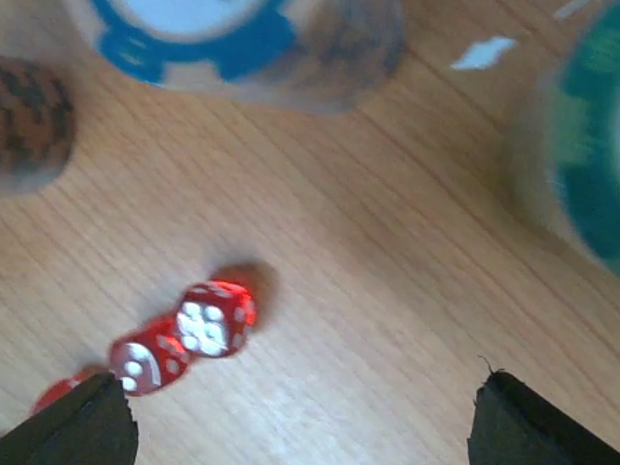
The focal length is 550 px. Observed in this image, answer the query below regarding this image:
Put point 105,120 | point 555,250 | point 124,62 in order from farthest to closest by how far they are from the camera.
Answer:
point 105,120 > point 555,250 > point 124,62

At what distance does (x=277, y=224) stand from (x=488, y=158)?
0.054m

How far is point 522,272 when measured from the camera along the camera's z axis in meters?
0.128

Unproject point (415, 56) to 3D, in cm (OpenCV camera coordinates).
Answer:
(2.5, -4.1, 12.6)

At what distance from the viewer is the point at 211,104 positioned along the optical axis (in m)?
0.141

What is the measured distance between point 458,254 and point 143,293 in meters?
0.087

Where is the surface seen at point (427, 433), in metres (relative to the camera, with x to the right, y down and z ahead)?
(0.029, 0.050, 0.140)

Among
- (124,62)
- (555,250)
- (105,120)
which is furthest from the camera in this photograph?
(105,120)

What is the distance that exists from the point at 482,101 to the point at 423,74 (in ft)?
0.048

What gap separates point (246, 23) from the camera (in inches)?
2.60

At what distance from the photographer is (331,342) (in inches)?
5.61

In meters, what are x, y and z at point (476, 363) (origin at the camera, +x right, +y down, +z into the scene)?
(0.040, 0.031, 0.134)

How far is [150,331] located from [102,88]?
6.8cm

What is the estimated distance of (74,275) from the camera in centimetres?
16.0

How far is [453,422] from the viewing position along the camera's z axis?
0.452 ft

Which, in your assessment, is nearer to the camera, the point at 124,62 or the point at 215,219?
the point at 124,62

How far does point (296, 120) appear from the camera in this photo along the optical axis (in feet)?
0.445

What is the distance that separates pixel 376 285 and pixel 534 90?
58 mm

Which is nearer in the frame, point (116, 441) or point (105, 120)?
point (116, 441)

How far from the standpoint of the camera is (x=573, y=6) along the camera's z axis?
0.116 metres

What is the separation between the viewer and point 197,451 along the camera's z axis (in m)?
0.158

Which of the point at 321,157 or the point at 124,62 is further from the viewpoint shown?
the point at 321,157
